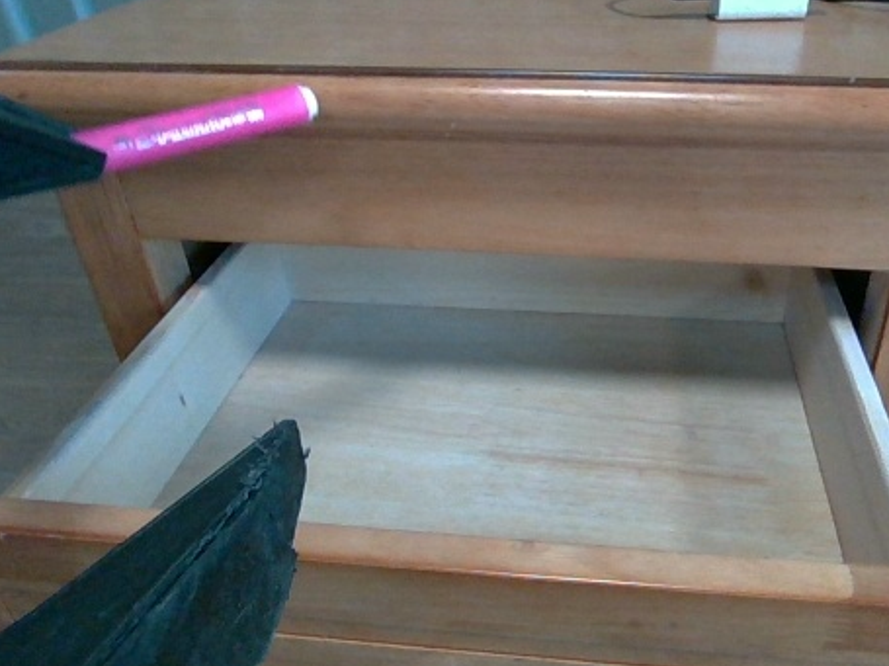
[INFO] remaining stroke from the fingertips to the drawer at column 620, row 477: 0.215 meters
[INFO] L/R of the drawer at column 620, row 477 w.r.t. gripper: right
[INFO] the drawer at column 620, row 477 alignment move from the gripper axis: 0.029 meters to the right; 0.222 meters down
